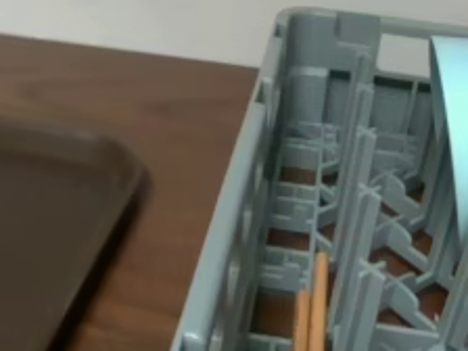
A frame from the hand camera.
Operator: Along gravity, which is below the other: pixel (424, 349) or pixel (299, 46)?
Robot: pixel (424, 349)
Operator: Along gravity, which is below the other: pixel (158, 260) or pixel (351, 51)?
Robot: pixel (158, 260)
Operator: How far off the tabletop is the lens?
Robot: 248 millimeters
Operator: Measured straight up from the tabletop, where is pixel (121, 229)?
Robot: 0 millimeters
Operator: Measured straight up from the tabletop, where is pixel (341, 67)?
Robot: 64 millimeters
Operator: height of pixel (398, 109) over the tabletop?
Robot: 37 millimeters
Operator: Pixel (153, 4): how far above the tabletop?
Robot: 49 millimeters
